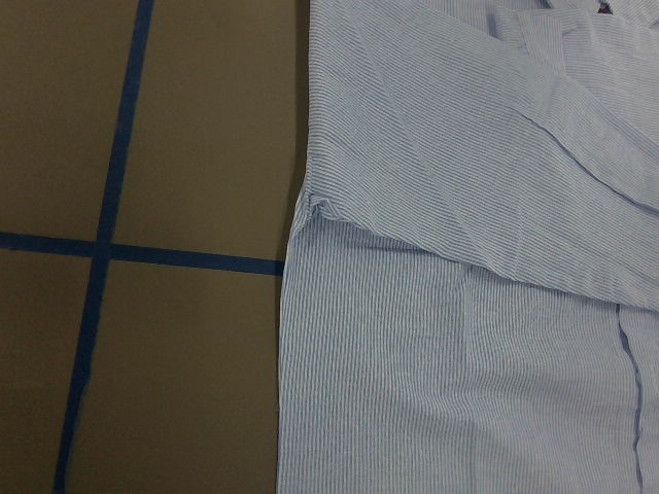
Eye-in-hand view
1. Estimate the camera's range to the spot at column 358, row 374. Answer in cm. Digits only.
31.4
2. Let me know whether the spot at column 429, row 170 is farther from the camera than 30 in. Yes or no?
No.
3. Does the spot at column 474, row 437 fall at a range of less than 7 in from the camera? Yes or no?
No.
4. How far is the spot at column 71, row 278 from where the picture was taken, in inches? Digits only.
11.2
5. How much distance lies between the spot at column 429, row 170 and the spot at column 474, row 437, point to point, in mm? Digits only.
189
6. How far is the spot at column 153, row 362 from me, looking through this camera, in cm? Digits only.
28.5
